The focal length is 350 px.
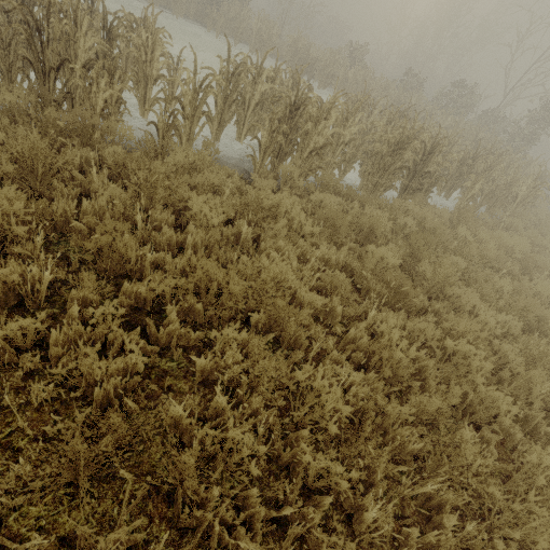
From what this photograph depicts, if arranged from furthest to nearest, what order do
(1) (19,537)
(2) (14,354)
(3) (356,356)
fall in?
(3) (356,356)
(2) (14,354)
(1) (19,537)

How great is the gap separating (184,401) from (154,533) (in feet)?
3.01

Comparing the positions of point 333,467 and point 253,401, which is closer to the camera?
point 333,467

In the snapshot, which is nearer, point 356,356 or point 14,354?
point 14,354

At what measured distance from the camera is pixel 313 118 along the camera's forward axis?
23.1 feet

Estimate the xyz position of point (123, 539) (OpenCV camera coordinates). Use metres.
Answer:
(-0.87, 1.53, 1.93)

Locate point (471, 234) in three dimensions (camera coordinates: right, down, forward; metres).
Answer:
(4.90, -0.98, 8.48)

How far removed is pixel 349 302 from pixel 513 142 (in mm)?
23885

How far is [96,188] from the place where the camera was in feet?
15.5

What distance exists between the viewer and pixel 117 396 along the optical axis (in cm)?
284

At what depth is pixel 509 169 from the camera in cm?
1392

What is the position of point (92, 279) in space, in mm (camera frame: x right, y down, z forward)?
(-1764, 60, 3408)

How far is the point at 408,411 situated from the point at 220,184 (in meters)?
4.51

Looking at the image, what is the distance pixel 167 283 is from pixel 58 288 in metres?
1.09

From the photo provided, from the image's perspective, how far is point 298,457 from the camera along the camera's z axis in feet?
8.41

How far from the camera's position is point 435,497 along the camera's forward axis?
2.94 meters

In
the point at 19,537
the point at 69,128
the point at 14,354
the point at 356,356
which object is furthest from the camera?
the point at 69,128

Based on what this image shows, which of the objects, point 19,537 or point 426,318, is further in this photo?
point 426,318

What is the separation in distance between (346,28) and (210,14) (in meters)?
31.3

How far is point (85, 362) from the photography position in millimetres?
2584

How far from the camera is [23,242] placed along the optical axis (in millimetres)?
3474

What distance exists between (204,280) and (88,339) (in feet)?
3.92

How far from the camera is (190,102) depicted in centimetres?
622
